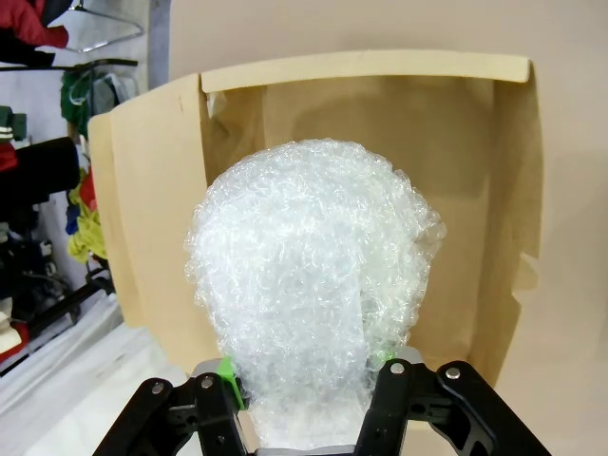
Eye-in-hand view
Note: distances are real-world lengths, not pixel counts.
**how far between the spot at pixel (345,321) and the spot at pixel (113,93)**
140.4 cm

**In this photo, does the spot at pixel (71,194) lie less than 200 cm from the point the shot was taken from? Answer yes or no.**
yes

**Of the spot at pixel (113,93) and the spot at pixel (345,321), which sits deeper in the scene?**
the spot at pixel (113,93)

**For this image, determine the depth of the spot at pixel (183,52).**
26.7 cm

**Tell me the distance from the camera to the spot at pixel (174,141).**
20.8 cm

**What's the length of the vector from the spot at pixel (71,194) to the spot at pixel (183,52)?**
139.6 cm

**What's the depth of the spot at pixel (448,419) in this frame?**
9.3 cm

